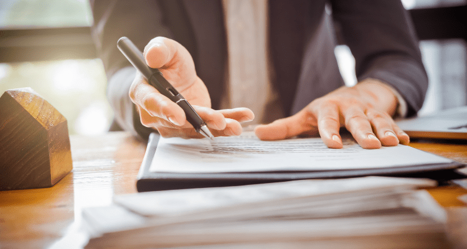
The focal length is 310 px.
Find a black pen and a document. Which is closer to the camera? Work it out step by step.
Black pen: at (162, 84), depth ≈ 29.0 cm
Document: at (276, 156), depth ≈ 24.8 cm
Compare the depths: 24.8 < 29.0
Closer to the camera: document
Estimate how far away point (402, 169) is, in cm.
20.6
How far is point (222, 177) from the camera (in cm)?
20.2
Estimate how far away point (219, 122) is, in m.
0.265
